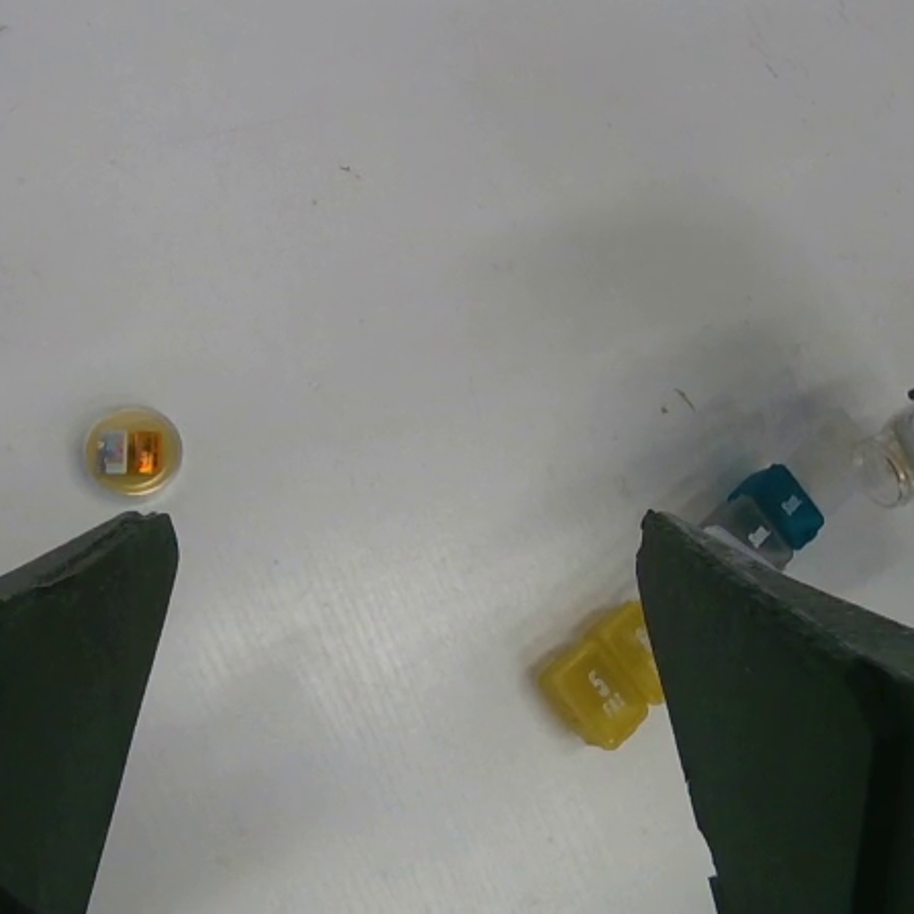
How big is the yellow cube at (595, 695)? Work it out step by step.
Physical size: about 4.4 cm
Opposite edges: (556, 656), (632, 732)
Size in the image = sqrt((632 - 556)^2 + (732 - 656)^2) = 107 px
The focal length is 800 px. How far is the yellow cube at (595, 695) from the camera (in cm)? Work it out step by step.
Distance = focal length * physical size / size in the image = 800 * 4.4 / 107 = 32.9 cm
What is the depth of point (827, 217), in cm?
50.4
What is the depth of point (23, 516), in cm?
31.9
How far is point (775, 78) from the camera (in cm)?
53.0
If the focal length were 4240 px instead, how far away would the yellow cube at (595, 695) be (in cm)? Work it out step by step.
Distance = focal length * physical size / size in the image = 4240 * 4.4 / 107 = 174.4 cm
